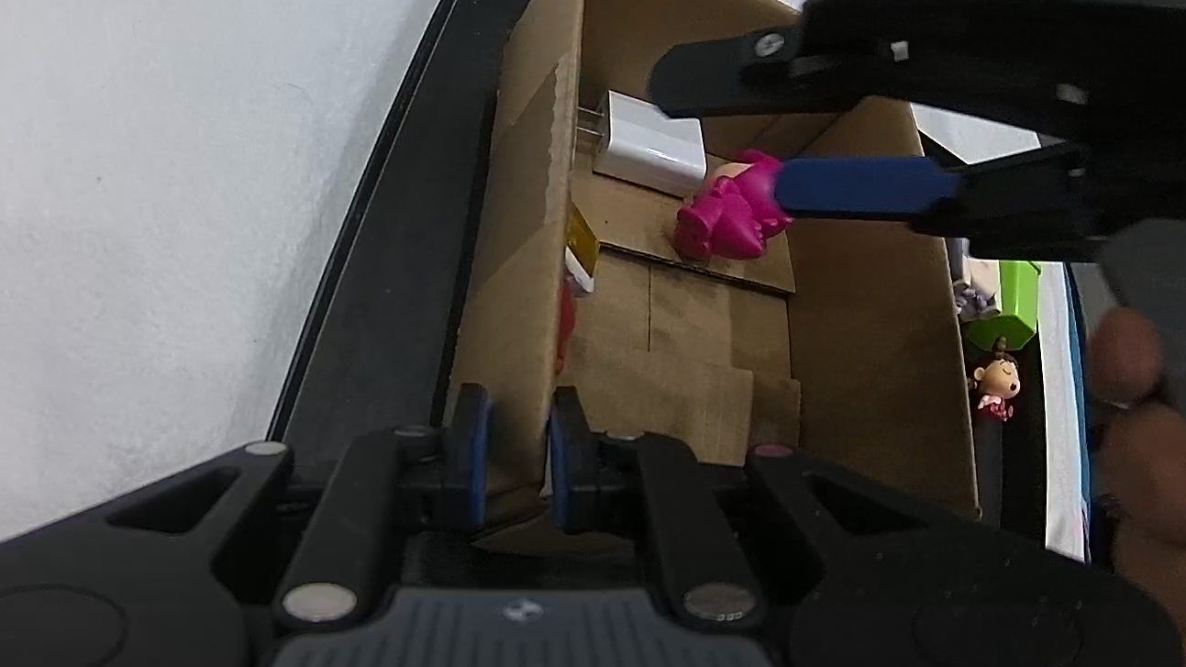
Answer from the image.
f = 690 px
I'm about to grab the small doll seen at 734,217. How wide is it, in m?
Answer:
0.033m
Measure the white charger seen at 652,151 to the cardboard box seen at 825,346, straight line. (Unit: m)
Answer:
0.105m
